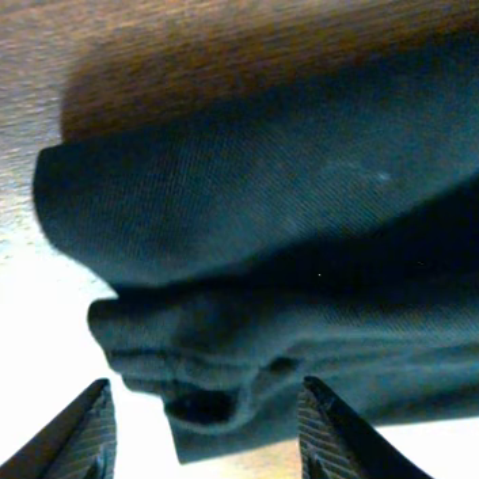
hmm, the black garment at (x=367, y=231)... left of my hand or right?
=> Right.
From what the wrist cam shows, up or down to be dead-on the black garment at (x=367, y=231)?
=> Up.
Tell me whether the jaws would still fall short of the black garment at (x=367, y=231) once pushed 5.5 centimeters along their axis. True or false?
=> False.
